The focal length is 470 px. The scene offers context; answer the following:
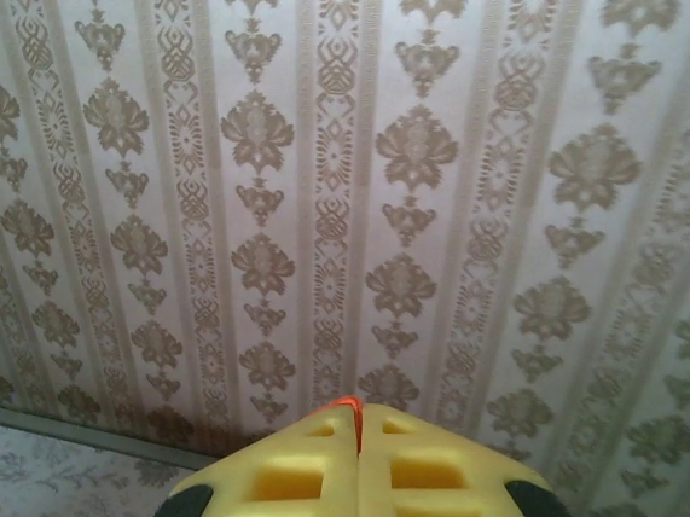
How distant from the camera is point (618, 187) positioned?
1.214 feet

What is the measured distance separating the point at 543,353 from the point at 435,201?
18.8cm

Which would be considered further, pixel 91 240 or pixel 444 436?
pixel 91 240

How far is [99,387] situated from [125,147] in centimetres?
35.2

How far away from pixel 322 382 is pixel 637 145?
0.386 meters

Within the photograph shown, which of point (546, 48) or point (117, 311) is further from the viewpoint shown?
point (117, 311)

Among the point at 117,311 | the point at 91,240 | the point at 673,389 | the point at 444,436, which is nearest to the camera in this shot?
the point at 444,436

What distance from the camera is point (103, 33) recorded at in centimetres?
40.6

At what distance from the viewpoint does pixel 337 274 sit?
468 millimetres

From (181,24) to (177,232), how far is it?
0.199 m

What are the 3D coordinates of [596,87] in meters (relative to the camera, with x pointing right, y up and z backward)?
(0.186, 0.126, -0.341)

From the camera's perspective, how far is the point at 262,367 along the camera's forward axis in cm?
55.0

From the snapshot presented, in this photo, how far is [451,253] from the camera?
430mm

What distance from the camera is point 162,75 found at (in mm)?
412

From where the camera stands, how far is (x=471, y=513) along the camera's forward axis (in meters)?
0.059

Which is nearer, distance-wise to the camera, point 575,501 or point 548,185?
point 548,185

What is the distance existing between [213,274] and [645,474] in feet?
1.666

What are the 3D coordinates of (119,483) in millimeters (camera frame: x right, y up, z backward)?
(-277, -277, -583)

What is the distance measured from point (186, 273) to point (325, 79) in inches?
10.18

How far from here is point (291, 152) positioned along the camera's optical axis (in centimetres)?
41.9

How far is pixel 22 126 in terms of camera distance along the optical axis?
470 millimetres

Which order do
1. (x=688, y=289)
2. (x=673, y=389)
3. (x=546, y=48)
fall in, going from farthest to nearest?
(x=673, y=389)
(x=688, y=289)
(x=546, y=48)

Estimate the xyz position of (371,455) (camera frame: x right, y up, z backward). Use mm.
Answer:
(4, -30, -72)
